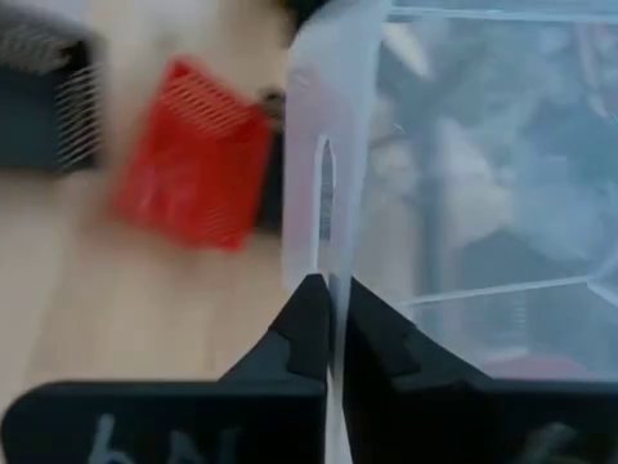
Give me the depth of the spot at (x=34, y=288). Reply in plain English. Answer: Around 29.0cm.
Along the viewing direction, how far away is the spot at (x=464, y=245)? Reply in plain English. Answer: It's roughly 21.6cm from the lens.
Given the spot at (x=469, y=172) and the spot at (x=19, y=268), return the one closer to the camera. Reply in plain English. Answer: The nearer one is the spot at (x=469, y=172).
Say the depth of the spot at (x=18, y=391). Reply in plain English. Answer: 26.9cm, roughly.
What's the z-distance of the spot at (x=534, y=329) from the camera? Reply in plain English. Answer: Looks like 23.6cm.
From where this photo was taken, how far away is the spot at (x=104, y=45)? Reply in plain English. Answer: I'd estimate 37.5cm.
